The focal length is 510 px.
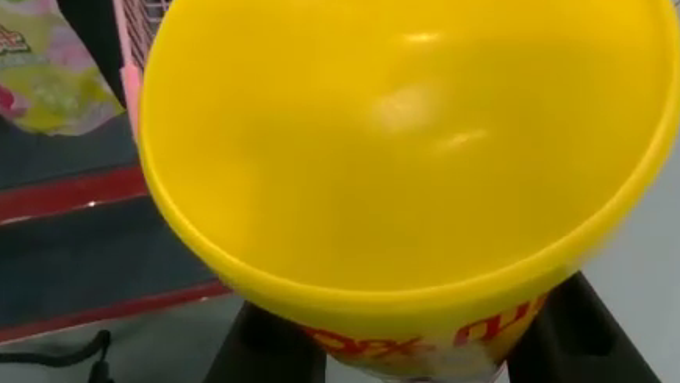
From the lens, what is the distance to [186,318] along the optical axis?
3.356ft

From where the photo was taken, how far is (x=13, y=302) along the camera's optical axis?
95.1cm

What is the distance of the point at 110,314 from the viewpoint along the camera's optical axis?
38.49 inches

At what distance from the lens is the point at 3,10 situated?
1.573 feet

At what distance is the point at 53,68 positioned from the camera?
0.534 meters

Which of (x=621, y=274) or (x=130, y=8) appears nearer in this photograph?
(x=130, y=8)

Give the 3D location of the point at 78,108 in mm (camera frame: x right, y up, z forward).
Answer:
(-288, 90, 586)

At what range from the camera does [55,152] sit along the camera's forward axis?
0.612 m

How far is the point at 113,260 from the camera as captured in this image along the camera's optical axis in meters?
0.974

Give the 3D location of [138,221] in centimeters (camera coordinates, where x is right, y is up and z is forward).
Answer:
(-38.3, -5.9, 99.4)

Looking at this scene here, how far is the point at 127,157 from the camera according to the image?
0.608 metres

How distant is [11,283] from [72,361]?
181mm

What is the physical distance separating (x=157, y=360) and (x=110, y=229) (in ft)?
0.884

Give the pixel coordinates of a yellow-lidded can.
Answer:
[408,124]

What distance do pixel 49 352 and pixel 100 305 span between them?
0.162 m

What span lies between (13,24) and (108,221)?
0.566 meters
